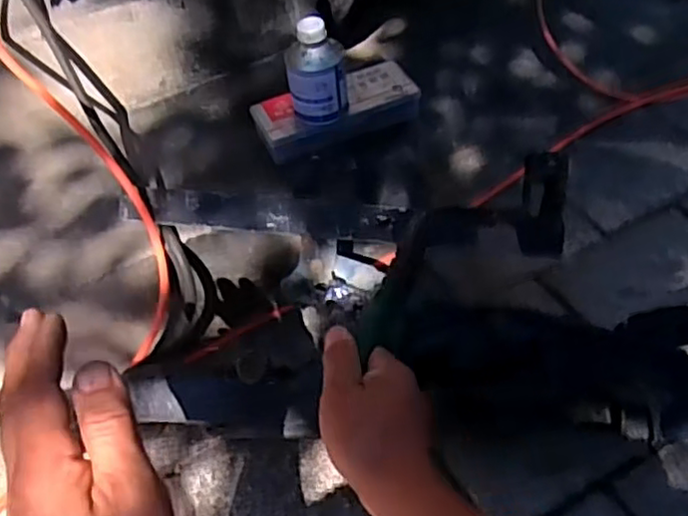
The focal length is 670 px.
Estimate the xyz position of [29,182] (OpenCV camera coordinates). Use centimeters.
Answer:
(-36.6, -8.8, 77.9)

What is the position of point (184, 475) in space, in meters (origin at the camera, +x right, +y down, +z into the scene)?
(-0.172, 0.236, 0.723)

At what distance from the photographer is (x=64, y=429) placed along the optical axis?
330mm

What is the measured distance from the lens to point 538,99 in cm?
109.8

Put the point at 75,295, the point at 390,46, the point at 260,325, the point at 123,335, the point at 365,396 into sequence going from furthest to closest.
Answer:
the point at 390,46 → the point at 260,325 → the point at 123,335 → the point at 75,295 → the point at 365,396

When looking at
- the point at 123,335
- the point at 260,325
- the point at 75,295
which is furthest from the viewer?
the point at 260,325

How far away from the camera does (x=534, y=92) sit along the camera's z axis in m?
1.107

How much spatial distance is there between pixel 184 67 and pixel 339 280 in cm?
38.2

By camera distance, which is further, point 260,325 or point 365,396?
point 260,325

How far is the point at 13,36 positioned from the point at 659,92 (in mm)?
928

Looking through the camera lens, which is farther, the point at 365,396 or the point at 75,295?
the point at 75,295

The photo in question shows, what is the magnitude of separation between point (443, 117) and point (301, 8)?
0.311 metres

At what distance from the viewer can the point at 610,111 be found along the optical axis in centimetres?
104.7

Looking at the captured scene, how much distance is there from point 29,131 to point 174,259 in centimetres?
28.2

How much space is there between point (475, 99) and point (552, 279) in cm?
38.5

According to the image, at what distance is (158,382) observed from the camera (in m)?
0.653

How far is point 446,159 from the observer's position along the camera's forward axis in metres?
1.002

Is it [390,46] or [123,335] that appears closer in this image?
[123,335]

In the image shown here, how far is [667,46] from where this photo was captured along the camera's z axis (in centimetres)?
118.1

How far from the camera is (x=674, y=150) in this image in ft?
3.208

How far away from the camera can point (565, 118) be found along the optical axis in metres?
1.065

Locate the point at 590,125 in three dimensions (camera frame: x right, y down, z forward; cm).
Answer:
(37.6, -20.3, 101.9)

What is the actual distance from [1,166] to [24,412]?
559 millimetres
